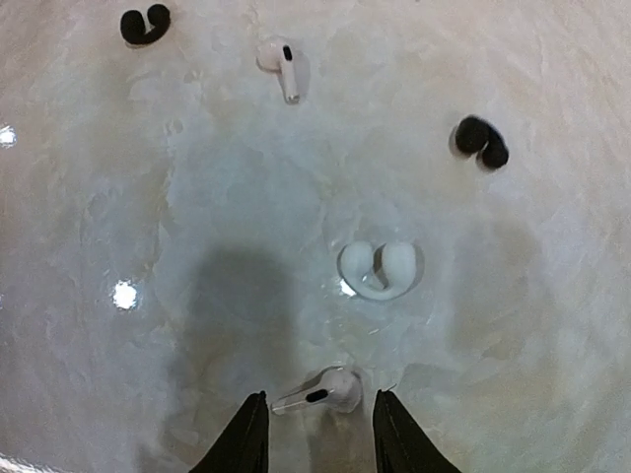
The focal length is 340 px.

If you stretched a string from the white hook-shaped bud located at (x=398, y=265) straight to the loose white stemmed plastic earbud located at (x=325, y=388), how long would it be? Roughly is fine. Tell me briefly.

approx 0.05 m

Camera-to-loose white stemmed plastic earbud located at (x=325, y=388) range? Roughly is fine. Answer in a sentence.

Its depth is about 0.11 m.

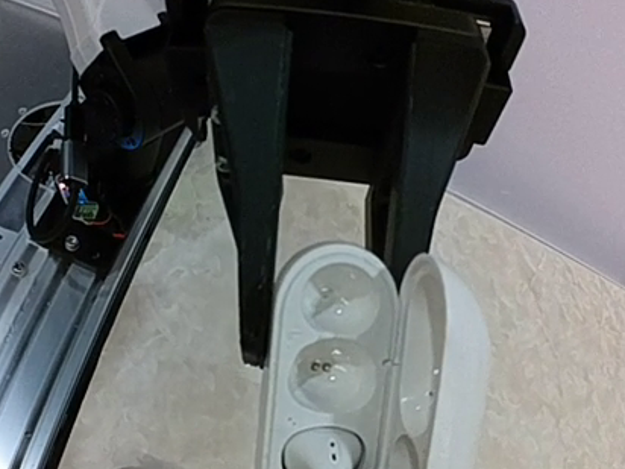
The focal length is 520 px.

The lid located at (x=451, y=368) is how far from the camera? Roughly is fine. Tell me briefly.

0.08 m.

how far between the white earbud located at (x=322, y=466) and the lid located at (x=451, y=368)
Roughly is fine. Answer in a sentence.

I get 0.03 m.

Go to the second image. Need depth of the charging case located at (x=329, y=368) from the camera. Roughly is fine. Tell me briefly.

Maybe 0.10 m.

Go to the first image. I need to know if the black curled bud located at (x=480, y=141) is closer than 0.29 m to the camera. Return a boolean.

True

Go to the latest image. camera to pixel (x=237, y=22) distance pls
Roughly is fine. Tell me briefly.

0.11 m or so.

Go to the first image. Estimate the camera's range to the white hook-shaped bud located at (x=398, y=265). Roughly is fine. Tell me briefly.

0.13 m, roughly.

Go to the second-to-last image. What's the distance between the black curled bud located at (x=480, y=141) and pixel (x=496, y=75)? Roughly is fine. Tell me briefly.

~0.06 m

